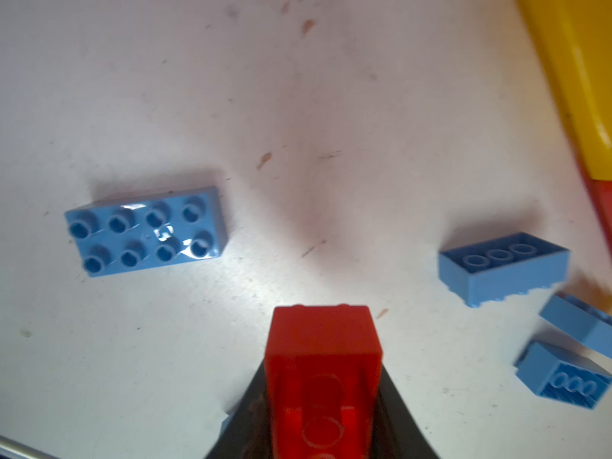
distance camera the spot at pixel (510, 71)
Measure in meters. around 0.138 m
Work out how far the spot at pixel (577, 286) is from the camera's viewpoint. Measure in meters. around 0.188 m
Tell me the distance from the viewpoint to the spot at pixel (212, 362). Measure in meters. around 0.176 m
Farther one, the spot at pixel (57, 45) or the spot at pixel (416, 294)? the spot at pixel (416, 294)
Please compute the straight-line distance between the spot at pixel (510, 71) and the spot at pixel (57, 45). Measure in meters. around 0.227 m
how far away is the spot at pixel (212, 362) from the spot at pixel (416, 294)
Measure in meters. around 0.144 m
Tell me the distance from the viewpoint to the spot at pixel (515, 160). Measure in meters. around 0.154 m
